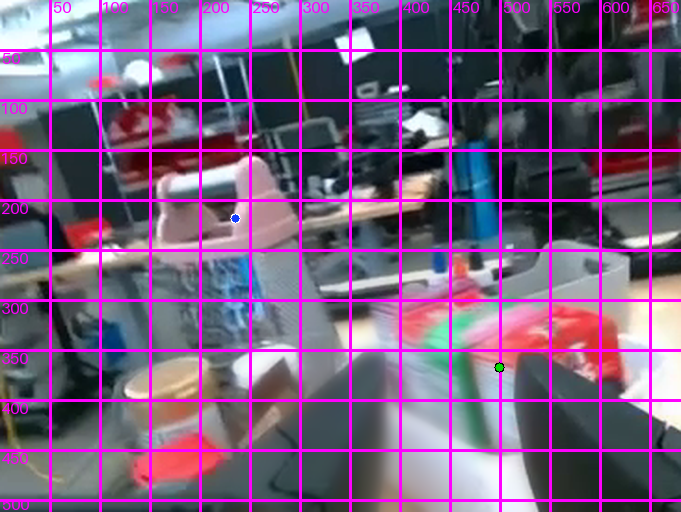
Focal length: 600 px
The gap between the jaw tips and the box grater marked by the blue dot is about 38.7 cm.
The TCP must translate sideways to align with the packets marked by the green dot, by 4.0 cm right.
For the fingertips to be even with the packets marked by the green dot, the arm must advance 17.9 cm.
